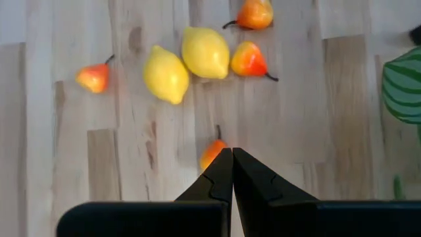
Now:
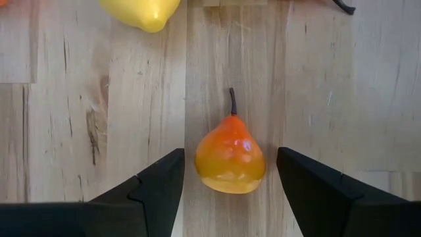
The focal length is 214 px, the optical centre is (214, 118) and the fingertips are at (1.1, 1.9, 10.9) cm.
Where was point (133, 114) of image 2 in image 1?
[169, 141]
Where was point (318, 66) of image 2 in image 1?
[262, 110]
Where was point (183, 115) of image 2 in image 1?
[194, 139]
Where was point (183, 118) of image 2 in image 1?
[194, 141]
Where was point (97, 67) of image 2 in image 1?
[150, 118]
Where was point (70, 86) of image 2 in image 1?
[137, 129]
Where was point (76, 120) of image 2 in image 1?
[141, 146]
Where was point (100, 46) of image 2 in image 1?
[150, 107]
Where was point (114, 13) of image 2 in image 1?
[159, 96]
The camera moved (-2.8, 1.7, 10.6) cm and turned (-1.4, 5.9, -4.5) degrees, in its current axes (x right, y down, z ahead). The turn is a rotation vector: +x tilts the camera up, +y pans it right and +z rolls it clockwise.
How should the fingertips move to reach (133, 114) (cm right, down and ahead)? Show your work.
In image 1: (169, 141)
Lens distortion: small
With the camera's turn undone = (169, 141) rotated by (1.4, -5.9, 4.5) degrees = (144, 132)
Parallax in y = 132 - 114 = 18 px
Pixels from centre = 132 - 118 = 14 px
Depth = (focal length * move down - pixels from centre * move ahead) / parallax = (214 * 1.7 - 14 * 10.6) / 18 = (363.8 - 148.4) / 18 = 215.4 / 18 = 12.0 cm
Right of the camera = (x - centre x) * depth / focal length = (133 - 214) * 12.0 / 214 = -4.5 cm
Down from the camera = (y - centre y) * depth / focal length = (114 - 118) * 12.0 / 214 = -0.2 cm
From the fingertips = (right, down, depth) - fingertips = (-4.5, -0.2, 12.0) - (1.1, 1.9, 10.9) = (-5.6, -2.1, 1.1) cm
Between the fingers? no
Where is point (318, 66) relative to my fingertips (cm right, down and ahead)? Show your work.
In image 1: (262, 110)
Lens distortion: small
With the camera's turn undone = (262, 110) rotated by (1.4, -5.9, 4.5) degrees = (240, 108)
Parallax in x = 240 - 318 = -78 px
Pixels from centre = 240 - 214 = 26 px
Depth = (focal length * move right - pixels from centre * move ahead) / parallax = (214 * (-2.8) - 26 * 10.6) / (-78) = (-599.2 - 275.6) / (-78) = -874.8 / (-78) = 11.2 cm
Right of the camera = (x - centre x) * depth / focal length = (318 - 214) * 11.2 / 214 = 5.4 cm
Down from the camera = (y - centre y) * depth / focal length = (66 - 118) * 11.2 / 214 = -2.7 cm
From the fingertips = (right, down, depth) - fingertips = (5.4, -2.7, 11.2) - (1.1, 1.9, 10.9) = (4.3, -4.6, 0.3) cm
Between the fingers? no
